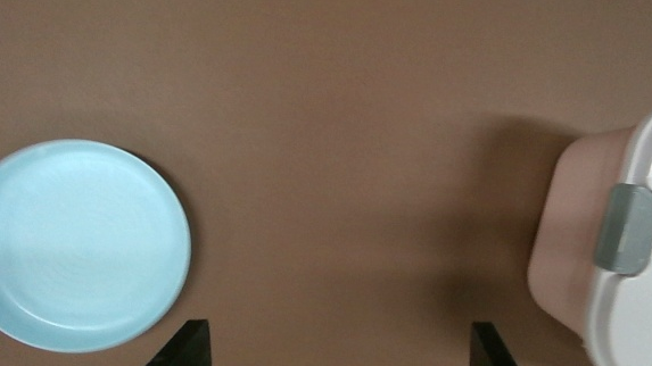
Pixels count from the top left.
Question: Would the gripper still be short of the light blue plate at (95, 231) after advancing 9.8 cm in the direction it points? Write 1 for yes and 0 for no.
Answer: 1

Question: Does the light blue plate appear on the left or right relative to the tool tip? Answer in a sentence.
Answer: Compared with the jaws, the light blue plate is off to the left.

